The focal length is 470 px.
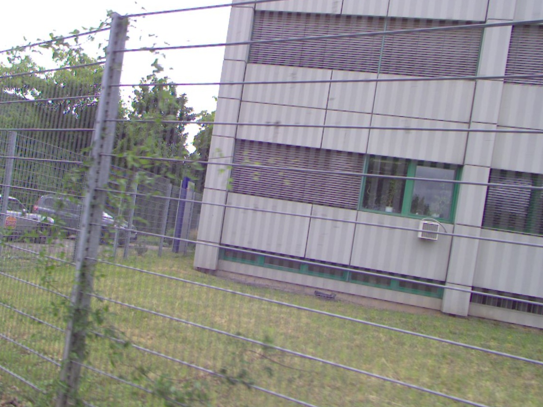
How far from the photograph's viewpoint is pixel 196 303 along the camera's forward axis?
7.44 meters

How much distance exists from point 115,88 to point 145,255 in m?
13.5

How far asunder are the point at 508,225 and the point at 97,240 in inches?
533

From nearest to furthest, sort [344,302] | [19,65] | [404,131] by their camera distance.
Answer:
[404,131] < [19,65] < [344,302]

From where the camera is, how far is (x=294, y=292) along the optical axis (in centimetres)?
1427

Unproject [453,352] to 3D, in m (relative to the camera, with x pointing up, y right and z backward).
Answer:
(-2.11, 2.64, -6.98)

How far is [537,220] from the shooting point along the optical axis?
13796mm

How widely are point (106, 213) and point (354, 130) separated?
4.85 ft

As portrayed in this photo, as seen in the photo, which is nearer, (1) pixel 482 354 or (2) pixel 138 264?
(1) pixel 482 354

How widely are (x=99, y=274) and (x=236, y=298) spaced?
684 cm

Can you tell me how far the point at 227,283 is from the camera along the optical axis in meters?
12.9

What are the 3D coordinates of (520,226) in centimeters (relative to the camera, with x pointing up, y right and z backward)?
(-65, 702, -1390)

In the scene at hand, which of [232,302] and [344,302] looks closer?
[232,302]

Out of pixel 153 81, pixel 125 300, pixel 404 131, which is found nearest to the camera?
pixel 404 131

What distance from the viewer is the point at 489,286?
13.7 m

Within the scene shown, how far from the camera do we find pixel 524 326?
13.6m

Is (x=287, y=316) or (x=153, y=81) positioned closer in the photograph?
(x=153, y=81)

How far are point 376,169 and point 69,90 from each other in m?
15.4

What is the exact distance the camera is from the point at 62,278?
26.9ft

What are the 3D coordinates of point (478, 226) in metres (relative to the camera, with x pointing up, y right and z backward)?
(-0.65, 5.77, -13.68)

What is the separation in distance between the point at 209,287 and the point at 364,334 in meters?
4.44

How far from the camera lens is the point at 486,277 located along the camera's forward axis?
13662 millimetres

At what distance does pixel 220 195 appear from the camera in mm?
14910
